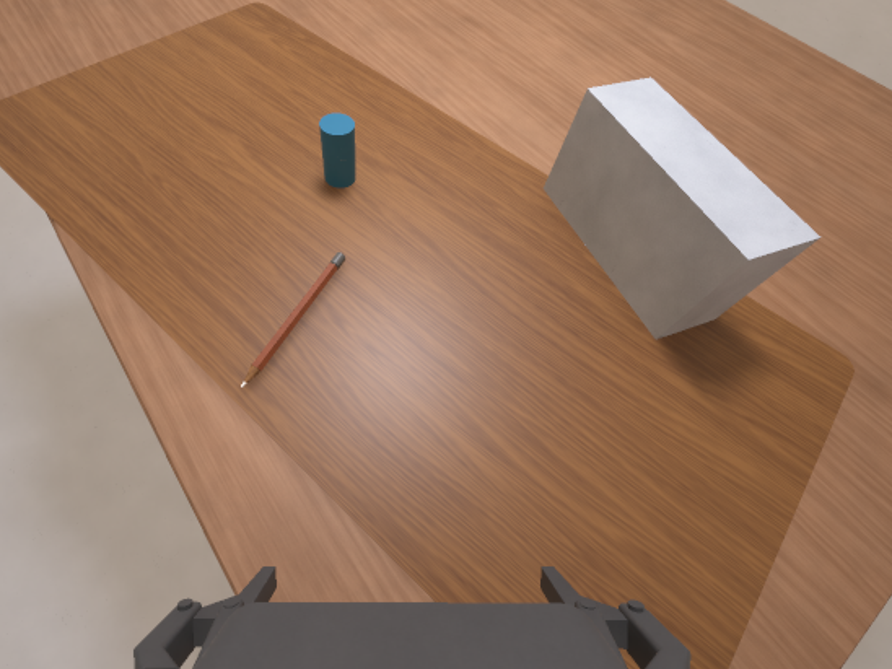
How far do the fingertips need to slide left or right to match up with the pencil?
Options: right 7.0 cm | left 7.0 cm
left 7.0 cm
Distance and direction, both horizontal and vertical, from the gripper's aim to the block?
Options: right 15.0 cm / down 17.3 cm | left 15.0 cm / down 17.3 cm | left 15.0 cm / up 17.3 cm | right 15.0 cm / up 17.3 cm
right 15.0 cm / up 17.3 cm
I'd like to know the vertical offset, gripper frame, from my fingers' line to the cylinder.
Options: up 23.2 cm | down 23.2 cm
up 23.2 cm
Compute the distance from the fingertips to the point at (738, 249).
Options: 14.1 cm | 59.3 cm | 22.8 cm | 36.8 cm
22.8 cm
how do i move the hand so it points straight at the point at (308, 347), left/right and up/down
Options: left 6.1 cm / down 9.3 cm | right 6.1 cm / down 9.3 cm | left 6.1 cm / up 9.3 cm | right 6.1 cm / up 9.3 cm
left 6.1 cm / up 9.3 cm
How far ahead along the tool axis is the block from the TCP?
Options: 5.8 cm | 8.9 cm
8.9 cm
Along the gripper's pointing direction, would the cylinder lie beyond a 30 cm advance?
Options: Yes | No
No
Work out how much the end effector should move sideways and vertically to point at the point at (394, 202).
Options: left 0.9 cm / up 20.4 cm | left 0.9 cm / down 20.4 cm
left 0.9 cm / up 20.4 cm
